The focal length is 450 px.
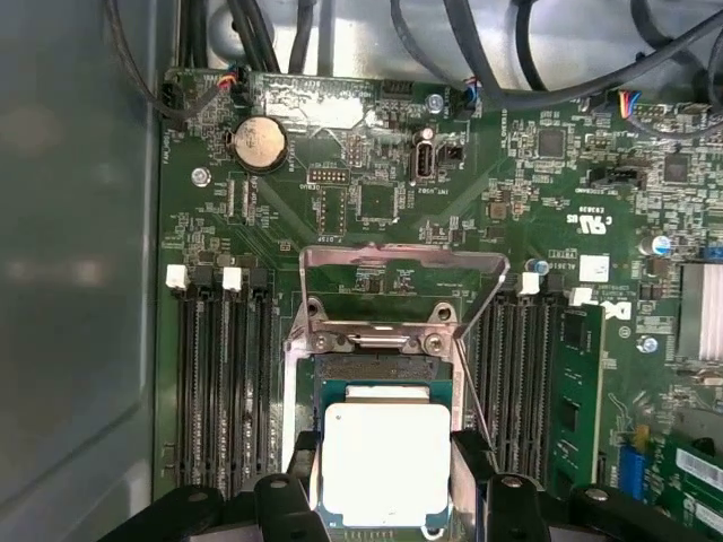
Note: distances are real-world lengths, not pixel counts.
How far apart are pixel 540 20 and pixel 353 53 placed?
0.291 feet

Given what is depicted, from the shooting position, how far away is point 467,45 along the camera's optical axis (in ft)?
0.471

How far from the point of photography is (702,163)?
0.200 metres

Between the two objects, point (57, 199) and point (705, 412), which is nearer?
point (57, 199)

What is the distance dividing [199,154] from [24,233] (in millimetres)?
89

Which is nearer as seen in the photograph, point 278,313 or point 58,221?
point 58,221

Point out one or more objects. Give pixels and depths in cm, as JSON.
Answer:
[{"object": "cpu", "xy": [385, 461], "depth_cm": 15.1}]

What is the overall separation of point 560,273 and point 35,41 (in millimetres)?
197

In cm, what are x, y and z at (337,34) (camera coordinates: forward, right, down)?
(20.0, -1.0, -11.0)

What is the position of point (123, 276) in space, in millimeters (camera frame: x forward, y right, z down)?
(159, -84, -1)

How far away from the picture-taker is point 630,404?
20.1 cm

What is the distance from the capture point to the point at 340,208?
0.618 feet

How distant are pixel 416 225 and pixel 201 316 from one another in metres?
0.097

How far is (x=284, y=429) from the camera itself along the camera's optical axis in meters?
0.188

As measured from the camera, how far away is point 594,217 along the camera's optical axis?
0.197 m

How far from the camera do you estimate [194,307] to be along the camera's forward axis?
18.2 cm

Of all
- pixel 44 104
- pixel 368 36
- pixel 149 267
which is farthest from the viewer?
pixel 368 36

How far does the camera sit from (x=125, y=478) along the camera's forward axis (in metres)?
0.167
